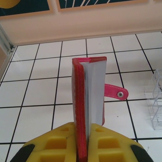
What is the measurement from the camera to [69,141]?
0.222ft

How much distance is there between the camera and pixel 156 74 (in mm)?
403

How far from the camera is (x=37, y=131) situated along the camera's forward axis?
0.334m

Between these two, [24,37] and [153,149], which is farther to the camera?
[24,37]

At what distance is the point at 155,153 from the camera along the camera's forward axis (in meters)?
0.278

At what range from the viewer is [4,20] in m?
0.534

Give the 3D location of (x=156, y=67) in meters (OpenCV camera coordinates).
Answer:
(0.237, -0.042, 0.422)

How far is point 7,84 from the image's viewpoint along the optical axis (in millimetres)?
444

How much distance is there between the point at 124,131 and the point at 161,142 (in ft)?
0.256

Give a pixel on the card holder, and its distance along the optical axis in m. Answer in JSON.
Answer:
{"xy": [79, 101], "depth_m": 0.061}

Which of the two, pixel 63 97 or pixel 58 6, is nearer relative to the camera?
pixel 63 97

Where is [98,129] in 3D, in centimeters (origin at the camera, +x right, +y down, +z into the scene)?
(1.0, 3.0, 8.1)

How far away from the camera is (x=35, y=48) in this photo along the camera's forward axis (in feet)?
1.819

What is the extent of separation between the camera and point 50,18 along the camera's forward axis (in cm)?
53.0

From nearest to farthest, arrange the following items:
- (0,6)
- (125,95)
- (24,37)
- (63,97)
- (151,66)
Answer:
(125,95)
(63,97)
(151,66)
(0,6)
(24,37)

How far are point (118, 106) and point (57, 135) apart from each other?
304 mm

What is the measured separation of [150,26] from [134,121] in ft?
1.403

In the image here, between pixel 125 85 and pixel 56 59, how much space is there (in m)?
0.260
